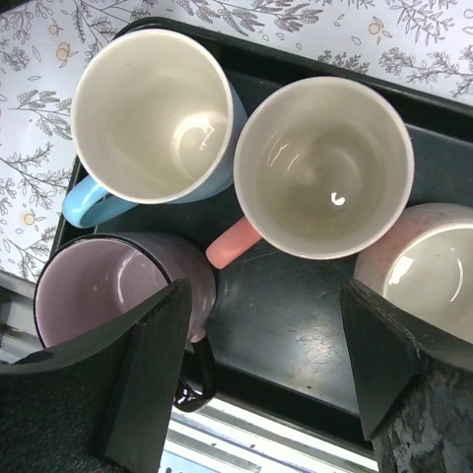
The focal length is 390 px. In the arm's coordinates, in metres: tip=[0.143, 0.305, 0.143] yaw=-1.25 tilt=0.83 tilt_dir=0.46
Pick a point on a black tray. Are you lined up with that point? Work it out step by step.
Black tray: pixel (274, 325)
Going straight down, the gripper lands at: (296, 256)
Gap right in the image ≈ -0.016 m
Gap up in the image ≈ -0.052 m
Image right, in the arm's axes = (cos(yaw), sin(yaw)) = (cos(-1.25), sin(-1.25)) = (0.315, -0.949)
Image up, in the arm's axes = (-sin(yaw), cos(yaw)) = (0.949, 0.315)
Move = gap right × image right + gap up × image up = -0.016 × (0.315, -0.949) + (-0.052) × (0.949, 0.315) = (-0.054, -0.001) m
Target = tip + move = (0.143, 0.305) + (-0.054, -0.001) = (0.089, 0.304) m
Distance to move = √((-0.054)² + (-0.001)²) = 0.054 m
Lined up (within 0.02 m)? 0.054 ≥ 0.02, so no
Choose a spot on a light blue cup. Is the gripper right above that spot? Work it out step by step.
Light blue cup: pixel (160, 117)
Going straight down, the gripper lands at: (296, 256)
Gap right in the image ≈ -0.085 m
Gap up in the image ≈ 0.094 m
Image right, in the arm's axes = (cos(yaw), sin(yaw)) = (cos(-1.25), sin(-1.25)) = (0.315, -0.949)
Image up, in the arm's axes = (-sin(yaw), cos(yaw)) = (0.949, 0.315)
Move = gap right × image right + gap up × image up = -0.085 × (0.315, -0.949) + 0.094 × (0.949, 0.315) = (0.062, 0.110) m
Target = tip + move = (0.143, 0.305) + (0.062, 0.110) = (0.205, 0.415) m
Distance to move = √(0.062² + 0.110²) = 0.126 m
Lined up (within 0.02 m)? 0.126 ≥ 0.02, so no
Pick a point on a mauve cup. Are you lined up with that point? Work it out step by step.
Mauve cup: pixel (101, 275)
Going straight down, the gripper lands at: (296, 256)
Gap right in the image ≈ -0.128 m
Gap up in the image ≈ -0.010 m
Image right, in the arm's axes = (cos(yaw), sin(yaw)) = (cos(-1.25), sin(-1.25)) = (0.315, -0.949)
Image up, in the arm's axes = (-sin(yaw), cos(yaw)) = (0.949, 0.315)
Move = gap right × image right + gap up × image up = -0.128 × (0.315, -0.949) + (-0.010) × (0.949, 0.315) = (-0.050, 0.118) m
Target = tip + move = (0.143, 0.305) + (-0.050, 0.118) = (0.093, 0.423) m
Distance to move = √((-0.050)² + 0.118²) = 0.128 m
Lined up (within 0.02 m)? 0.128 ≥ 0.02, so no
